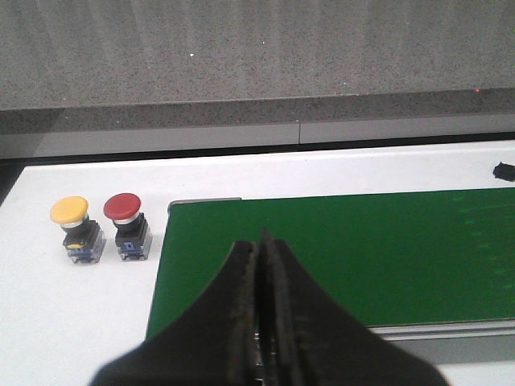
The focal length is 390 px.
(1) if the fingers only open to 8.4 centimetres, is the red button near column 122, row 205 too wide for them?
Solution: no
(2) Given a maximum jaw aperture of 1 centimetre, is the yellow button near column 70, row 209 narrow enough to be grasped between the jaws?
Solution: no
